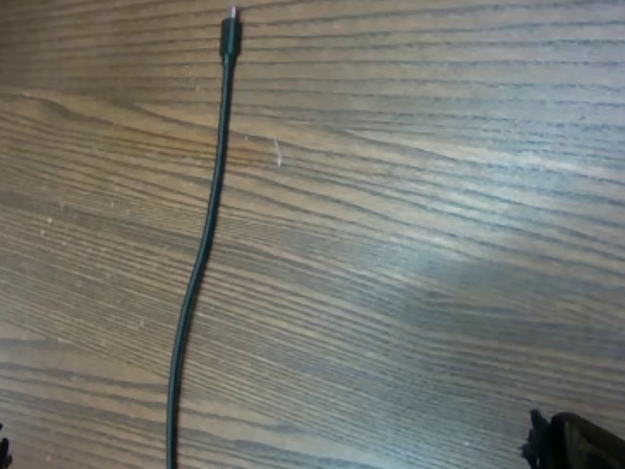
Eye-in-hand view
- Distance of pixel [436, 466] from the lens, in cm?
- 28.0 centimetres
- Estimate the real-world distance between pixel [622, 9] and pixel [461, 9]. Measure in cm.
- 6.8 centimetres
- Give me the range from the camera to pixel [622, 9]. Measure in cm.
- 25.1 centimetres
